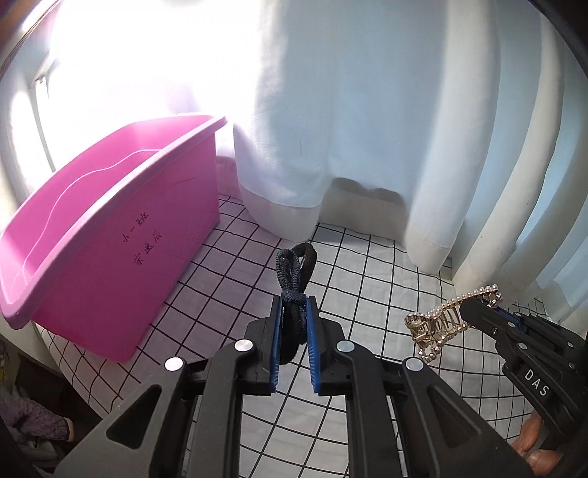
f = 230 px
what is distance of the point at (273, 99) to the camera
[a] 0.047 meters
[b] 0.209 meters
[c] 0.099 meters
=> [b] 0.209 meters
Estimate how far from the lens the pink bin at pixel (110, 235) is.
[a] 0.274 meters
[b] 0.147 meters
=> [b] 0.147 meters
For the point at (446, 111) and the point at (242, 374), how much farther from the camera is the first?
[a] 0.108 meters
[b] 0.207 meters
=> [a] 0.108 meters
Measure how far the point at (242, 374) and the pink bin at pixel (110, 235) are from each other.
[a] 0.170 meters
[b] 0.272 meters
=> [a] 0.170 meters
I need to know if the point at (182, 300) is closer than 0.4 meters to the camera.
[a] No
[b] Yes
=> [b] Yes
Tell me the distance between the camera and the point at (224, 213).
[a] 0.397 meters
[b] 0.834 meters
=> [a] 0.397 meters
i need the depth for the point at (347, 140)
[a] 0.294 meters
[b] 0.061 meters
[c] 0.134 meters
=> [a] 0.294 meters
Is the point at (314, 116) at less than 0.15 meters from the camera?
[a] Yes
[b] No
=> [b] No
